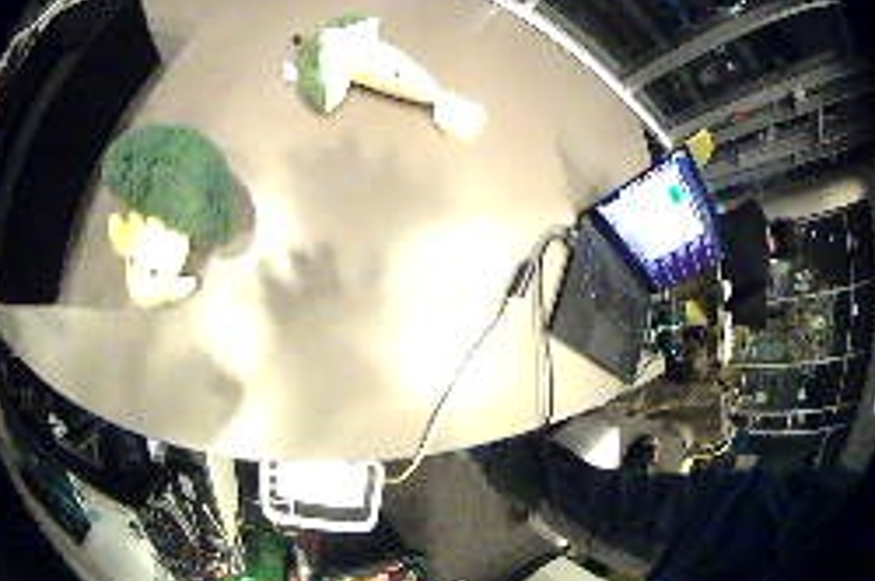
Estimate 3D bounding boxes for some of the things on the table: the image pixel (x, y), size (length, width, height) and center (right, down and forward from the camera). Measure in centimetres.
- green and white plush toy: [351, 50], [27.0, 16.6, 5.9], [-5.5, -25.8, 27.8] cm

